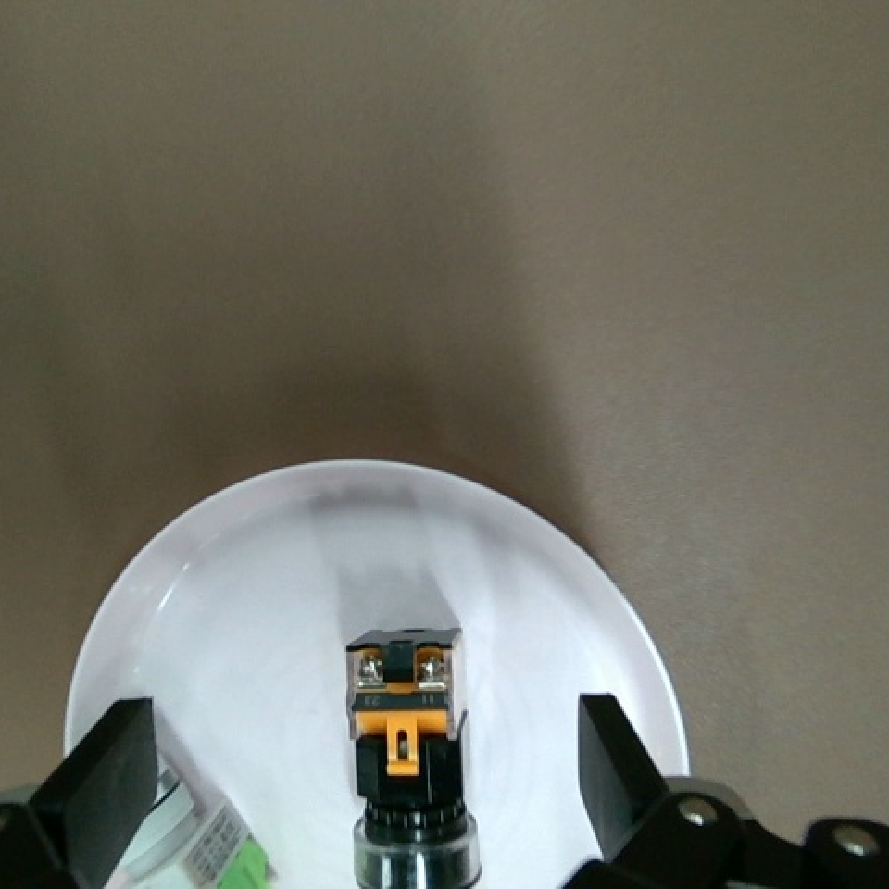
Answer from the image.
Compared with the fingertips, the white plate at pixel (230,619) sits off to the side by 47 mm to the left.
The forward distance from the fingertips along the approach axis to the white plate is 66 mm.
